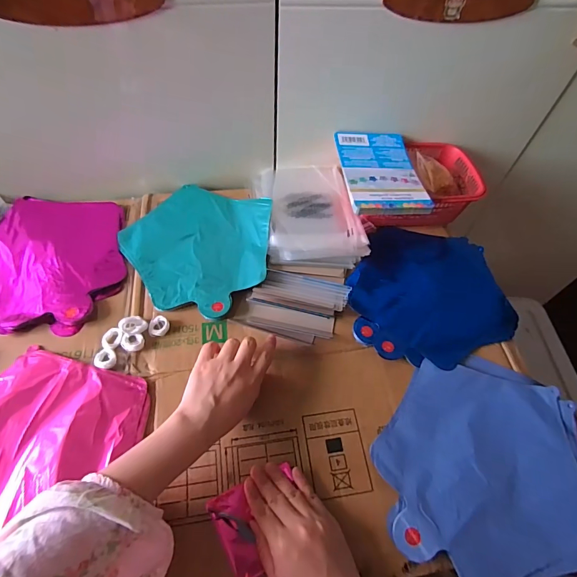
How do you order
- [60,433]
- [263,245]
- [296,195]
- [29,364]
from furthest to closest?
[296,195]
[263,245]
[29,364]
[60,433]

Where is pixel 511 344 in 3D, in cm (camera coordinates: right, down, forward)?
(31.2, 7.8, 52.2)

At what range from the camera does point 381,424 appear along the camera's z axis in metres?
0.453

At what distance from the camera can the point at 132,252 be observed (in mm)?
570

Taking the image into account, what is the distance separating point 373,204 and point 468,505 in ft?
1.236

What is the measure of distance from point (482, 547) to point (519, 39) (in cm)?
68.6

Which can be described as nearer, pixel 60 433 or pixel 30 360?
pixel 60 433

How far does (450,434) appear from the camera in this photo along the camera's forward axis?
450mm

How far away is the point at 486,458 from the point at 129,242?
1.869ft

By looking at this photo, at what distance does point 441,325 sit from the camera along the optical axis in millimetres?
522

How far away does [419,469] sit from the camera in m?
0.422

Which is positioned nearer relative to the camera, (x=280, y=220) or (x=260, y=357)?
(x=260, y=357)

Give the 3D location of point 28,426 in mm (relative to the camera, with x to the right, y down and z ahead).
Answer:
(-298, 159, 427)

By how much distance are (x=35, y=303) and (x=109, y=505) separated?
0.328m

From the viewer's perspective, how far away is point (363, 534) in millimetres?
398

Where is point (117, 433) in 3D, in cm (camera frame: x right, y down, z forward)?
(-19.6, 16.6, 42.7)

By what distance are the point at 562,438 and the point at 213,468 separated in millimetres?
421

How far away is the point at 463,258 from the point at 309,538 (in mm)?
463

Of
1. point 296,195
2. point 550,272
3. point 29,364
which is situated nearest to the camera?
point 29,364

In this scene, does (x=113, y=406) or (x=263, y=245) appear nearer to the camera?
(x=113, y=406)

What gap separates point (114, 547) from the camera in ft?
1.003

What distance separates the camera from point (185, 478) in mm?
415

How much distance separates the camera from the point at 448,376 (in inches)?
19.04
